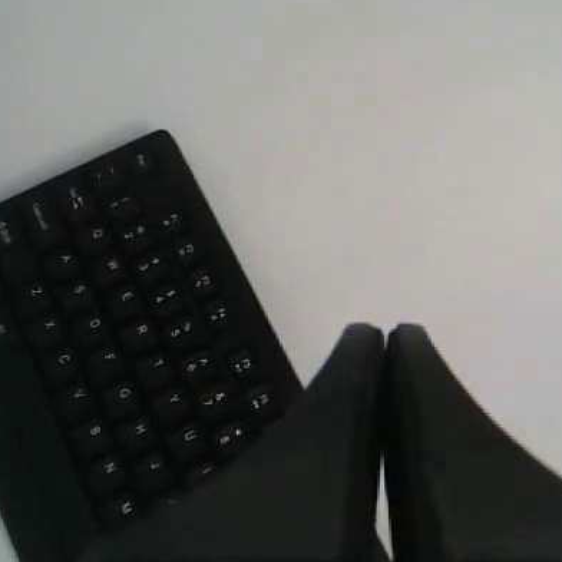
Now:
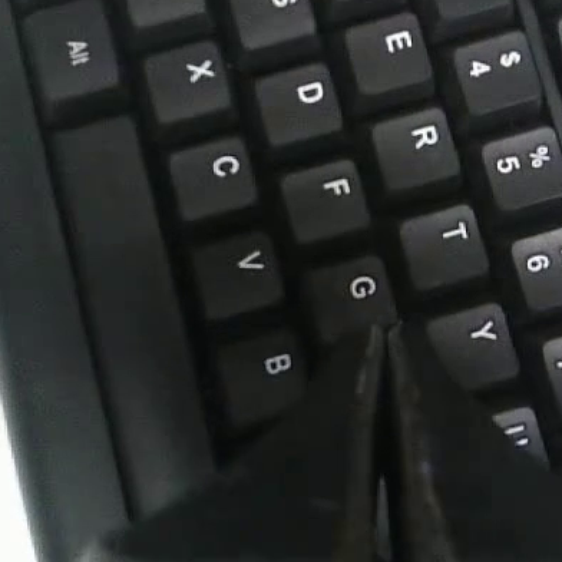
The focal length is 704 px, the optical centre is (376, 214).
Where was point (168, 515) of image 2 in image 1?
on the gripper
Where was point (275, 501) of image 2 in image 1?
on the gripper
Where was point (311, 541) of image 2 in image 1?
on the gripper
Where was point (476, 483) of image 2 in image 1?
on the gripper
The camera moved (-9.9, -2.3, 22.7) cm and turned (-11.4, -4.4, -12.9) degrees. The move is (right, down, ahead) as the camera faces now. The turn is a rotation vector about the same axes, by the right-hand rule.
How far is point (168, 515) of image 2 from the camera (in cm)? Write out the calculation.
Same point in image 1: it moves with the camera, so can't triangulate
Depth ≈ 6.3 cm
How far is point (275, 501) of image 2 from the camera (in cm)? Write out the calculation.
Same point in image 1: it moves with the camera, so can't triangulate
Depth ≈ 6.5 cm
